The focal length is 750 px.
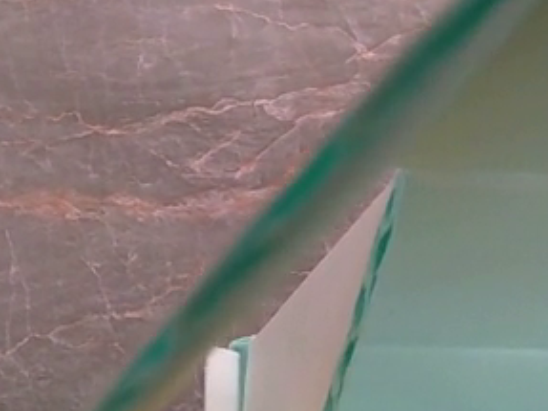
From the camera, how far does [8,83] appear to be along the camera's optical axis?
243 mm

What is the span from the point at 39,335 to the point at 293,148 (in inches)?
3.90

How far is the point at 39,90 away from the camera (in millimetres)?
243

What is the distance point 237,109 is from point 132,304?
81 mm

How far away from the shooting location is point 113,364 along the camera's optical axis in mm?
189

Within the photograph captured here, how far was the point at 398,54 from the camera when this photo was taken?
281mm

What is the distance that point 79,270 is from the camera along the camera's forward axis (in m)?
0.20

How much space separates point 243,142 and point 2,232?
79 mm

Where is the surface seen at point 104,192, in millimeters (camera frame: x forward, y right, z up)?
(222, -50, 4)

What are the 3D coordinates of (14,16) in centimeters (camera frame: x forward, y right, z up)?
(26.3, -9.1, 6.6)

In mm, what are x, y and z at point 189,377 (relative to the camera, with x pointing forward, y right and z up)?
(179, -20, -41)

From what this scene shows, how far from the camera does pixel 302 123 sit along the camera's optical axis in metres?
0.25

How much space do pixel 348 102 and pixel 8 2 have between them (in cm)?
12.6

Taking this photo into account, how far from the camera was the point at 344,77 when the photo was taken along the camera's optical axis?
0.879 ft

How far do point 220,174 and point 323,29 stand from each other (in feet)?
0.28

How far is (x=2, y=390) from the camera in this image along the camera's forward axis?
181 mm

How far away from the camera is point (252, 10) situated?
11.17 inches

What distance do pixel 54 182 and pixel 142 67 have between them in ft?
0.19
